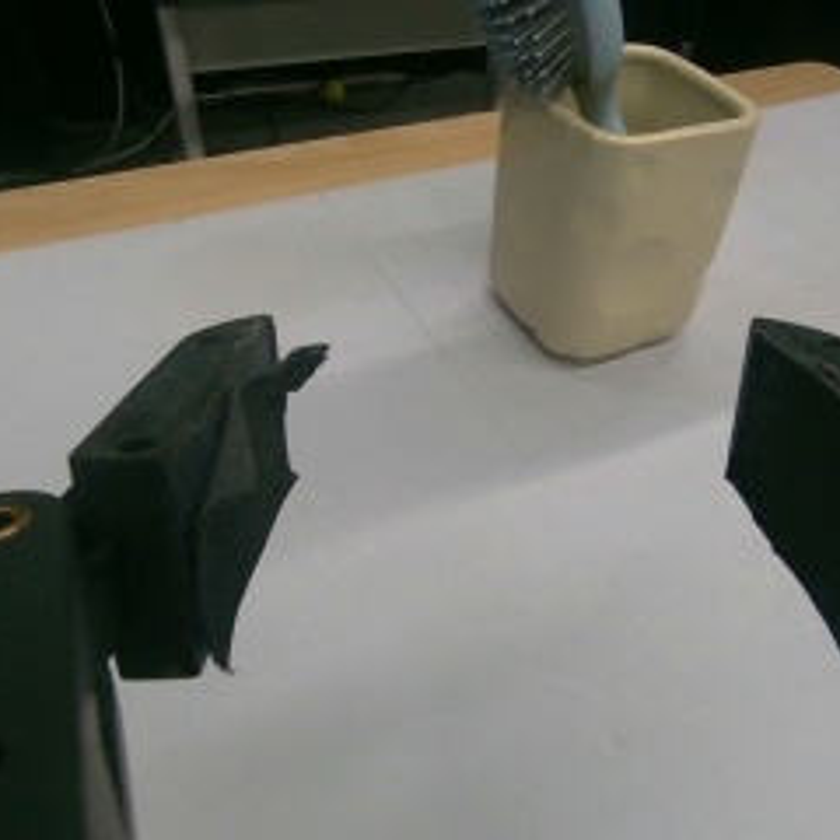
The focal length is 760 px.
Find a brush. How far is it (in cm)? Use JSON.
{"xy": [551, 40], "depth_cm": 25.8}
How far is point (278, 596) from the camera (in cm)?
25.0
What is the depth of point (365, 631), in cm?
24.3
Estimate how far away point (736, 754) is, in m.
0.225
